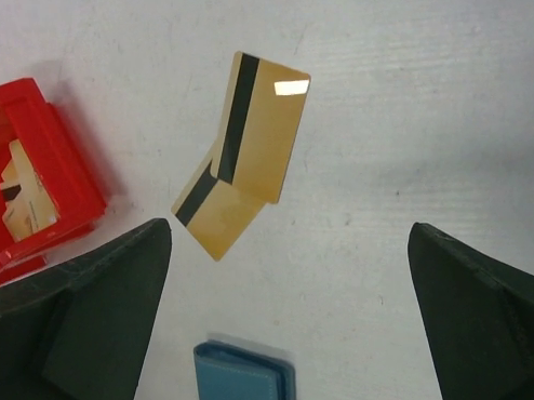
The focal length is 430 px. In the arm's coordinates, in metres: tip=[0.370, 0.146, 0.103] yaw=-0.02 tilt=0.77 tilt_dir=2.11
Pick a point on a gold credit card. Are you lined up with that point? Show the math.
Gold credit card: pixel (267, 91)
Going straight down, the gripper lands at: (374, 170)
Offset right in the picture ≈ -0.069 m
Offset up in the picture ≈ 0.042 m
Picture right, in the arm's axes = (cos(yaw), sin(yaw)) = (cos(-0.02), sin(-0.02)) = (1.000, -0.020)
Picture up, in the arm's axes = (-sin(yaw), cos(yaw)) = (0.020, 1.000)
Move = offset right × picture right + offset up × picture up = -0.069 × (1.000, -0.020) + 0.042 × (0.020, 1.000) = (-0.068, 0.043) m
New position = tip + move = (0.370, 0.146) + (-0.068, 0.043) = (0.302, 0.189) m
Length of the move = √((-0.068)² + 0.043²) = 0.080 m
Lined up (within 0.02 m)? 0.080 ≥ 0.02, so no
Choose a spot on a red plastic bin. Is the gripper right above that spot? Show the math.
Red plastic bin: pixel (12, 111)
Going straight down, the gripper lands at: (374, 170)
Offset right in the picture ≈ -0.262 m
Offset up in the picture ≈ 0.025 m
Picture right, in the arm's axes = (cos(yaw), sin(yaw)) = (cos(-0.02), sin(-0.02)) = (1.000, -0.020)
Picture up, in the arm's axes = (-sin(yaw), cos(yaw)) = (0.020, 1.000)
Move = offset right × picture right + offset up × picture up = -0.262 × (1.000, -0.020) + 0.025 × (0.020, 1.000) = (-0.262, 0.030) m
New position = tip + move = (0.370, 0.146) + (-0.262, 0.030) = (0.108, 0.176) m
Length of the move = √((-0.262)² + 0.030²) = 0.264 m
Lined up (within 0.02 m)? 0.264 ≥ 0.02, so no
